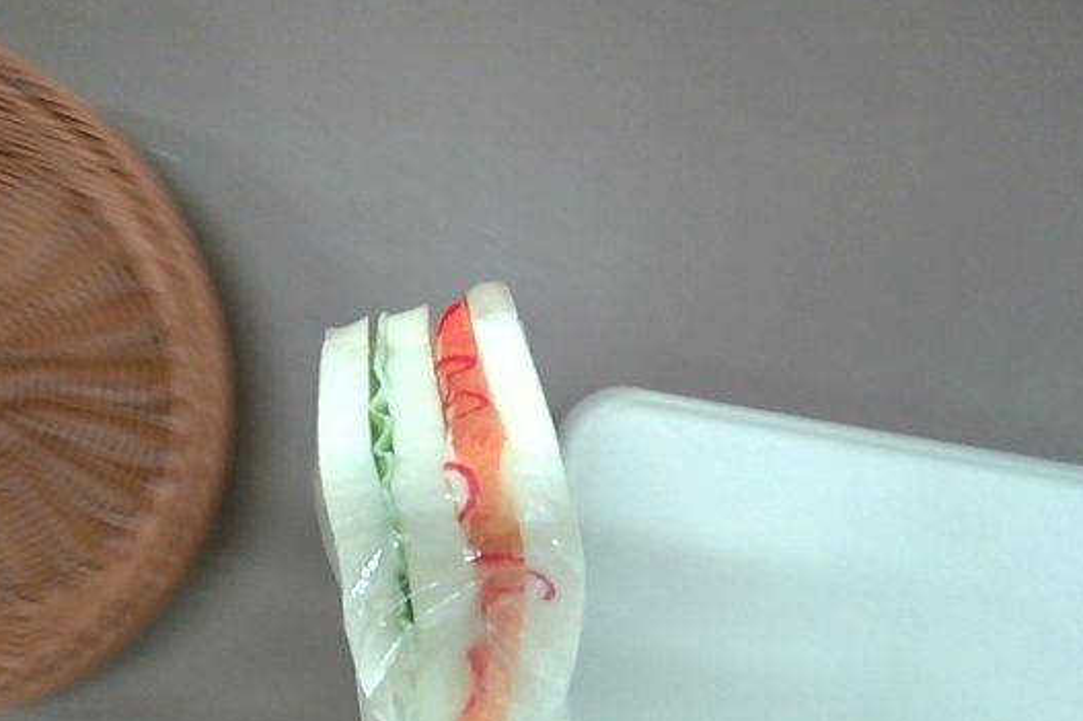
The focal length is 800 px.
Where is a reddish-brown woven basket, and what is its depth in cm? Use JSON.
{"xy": [46, 368], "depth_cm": 36.7}
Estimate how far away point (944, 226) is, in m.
0.386
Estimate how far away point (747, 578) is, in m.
0.404
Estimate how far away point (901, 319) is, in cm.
39.1
